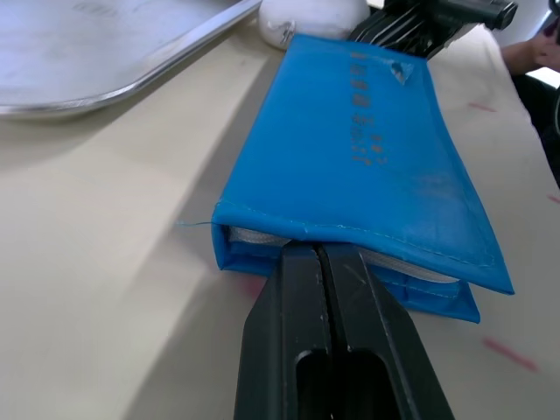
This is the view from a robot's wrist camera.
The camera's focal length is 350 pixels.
| more distant of the spot at pixel (x=500, y=278) / the spot at pixel (x=118, y=149) | The spot at pixel (x=118, y=149) |
| depth excess of the spot at pixel (x=390, y=179) over the spot at pixel (x=159, y=312) | 21 mm |
| the spot at pixel (x=313, y=67) distance to camera | 170 mm |
| spatial distance the spot at pixel (x=390, y=179) to the spot at pixel (x=313, y=67) | 87 mm |
